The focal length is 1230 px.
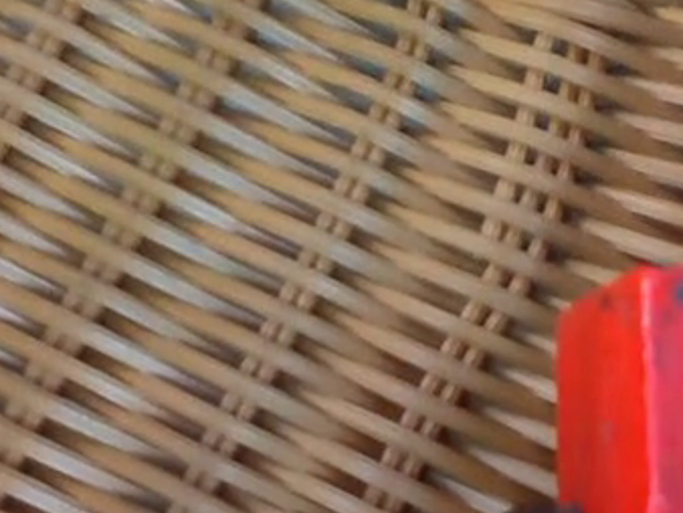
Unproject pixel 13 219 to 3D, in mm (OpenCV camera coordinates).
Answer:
(-45, -5, 171)

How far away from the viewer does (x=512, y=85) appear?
0.169 metres

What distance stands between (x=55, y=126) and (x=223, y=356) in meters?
0.041

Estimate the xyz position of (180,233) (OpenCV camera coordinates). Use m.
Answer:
(-0.022, -0.003, 0.169)

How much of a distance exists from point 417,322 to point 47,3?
7.0cm

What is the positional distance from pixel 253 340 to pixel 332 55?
0.137 feet

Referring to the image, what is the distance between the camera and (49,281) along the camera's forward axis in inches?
6.66

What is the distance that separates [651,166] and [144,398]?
0.246 feet

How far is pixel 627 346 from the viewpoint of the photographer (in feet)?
0.361

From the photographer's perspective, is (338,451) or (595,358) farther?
(338,451)

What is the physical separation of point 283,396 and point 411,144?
0.127ft

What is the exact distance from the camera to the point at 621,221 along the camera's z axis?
0.541 feet

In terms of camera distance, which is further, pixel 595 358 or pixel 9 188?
pixel 9 188

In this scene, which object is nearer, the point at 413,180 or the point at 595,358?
the point at 595,358

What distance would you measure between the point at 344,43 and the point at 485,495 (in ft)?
0.214

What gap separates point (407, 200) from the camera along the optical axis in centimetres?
16.8

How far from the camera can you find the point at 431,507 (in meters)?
0.159

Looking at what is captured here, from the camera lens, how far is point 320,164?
170 mm

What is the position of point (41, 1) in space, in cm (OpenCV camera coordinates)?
(-4.3, -3.6, 17.7)

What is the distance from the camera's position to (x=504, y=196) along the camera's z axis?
16.6 centimetres

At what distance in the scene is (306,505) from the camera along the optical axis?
161 mm
